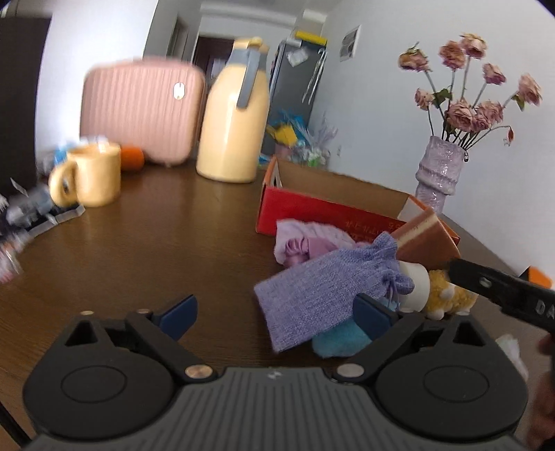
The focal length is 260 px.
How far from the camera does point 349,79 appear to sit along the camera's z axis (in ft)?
6.181

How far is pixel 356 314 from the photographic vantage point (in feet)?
0.428

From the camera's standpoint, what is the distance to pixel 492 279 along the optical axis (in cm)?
12.0

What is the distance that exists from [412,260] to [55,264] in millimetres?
393

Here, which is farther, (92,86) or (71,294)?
(92,86)

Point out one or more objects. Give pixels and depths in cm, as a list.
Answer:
- blue plush (338, 341): 18.5 cm
- worktop (156, 239): 29.4 cm
- red box (312, 207): 34.3 cm

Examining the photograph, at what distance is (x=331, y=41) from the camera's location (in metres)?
2.405

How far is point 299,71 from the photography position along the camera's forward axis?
2.675m

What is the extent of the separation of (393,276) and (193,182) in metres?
0.417

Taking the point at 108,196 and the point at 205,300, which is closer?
the point at 205,300

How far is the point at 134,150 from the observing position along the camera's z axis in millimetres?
465

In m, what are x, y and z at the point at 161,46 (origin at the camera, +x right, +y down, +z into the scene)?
(-1.389, -2.258, 2.329)

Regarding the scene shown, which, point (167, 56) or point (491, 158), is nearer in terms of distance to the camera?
point (491, 158)

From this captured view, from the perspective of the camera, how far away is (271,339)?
6.81 inches

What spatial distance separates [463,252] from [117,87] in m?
0.888

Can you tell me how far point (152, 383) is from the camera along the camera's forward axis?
1.93 inches

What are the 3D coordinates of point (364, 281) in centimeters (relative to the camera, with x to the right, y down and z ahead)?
(6.7, 3.8, 18.8)

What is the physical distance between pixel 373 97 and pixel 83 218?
69.96 inches
